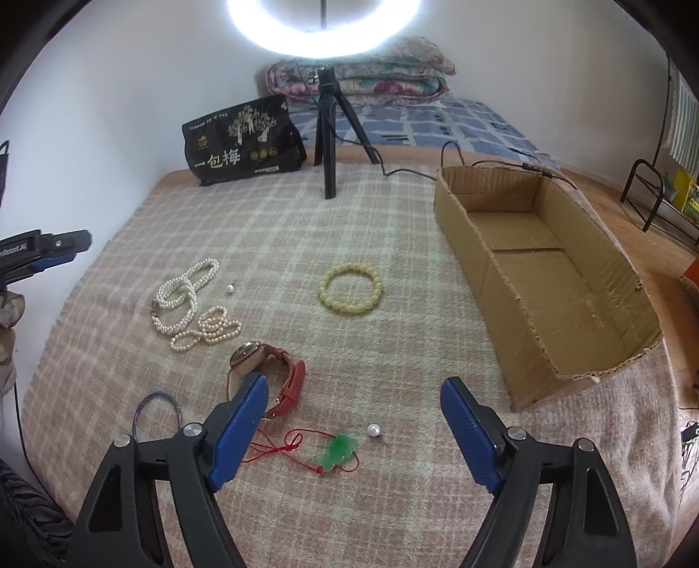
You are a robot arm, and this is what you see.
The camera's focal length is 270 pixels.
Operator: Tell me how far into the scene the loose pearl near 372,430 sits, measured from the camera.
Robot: 16.6 cm.
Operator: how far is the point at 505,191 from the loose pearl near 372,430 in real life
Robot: 31.8 cm.
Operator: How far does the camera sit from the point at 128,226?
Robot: 41.4 cm.
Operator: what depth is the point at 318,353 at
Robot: 20.9 cm.
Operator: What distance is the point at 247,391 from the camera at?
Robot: 9.3 cm.
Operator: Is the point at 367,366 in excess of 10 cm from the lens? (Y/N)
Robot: Y.
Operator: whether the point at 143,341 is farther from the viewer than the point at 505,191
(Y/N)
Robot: N.
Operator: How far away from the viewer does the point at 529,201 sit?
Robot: 29.0 cm.
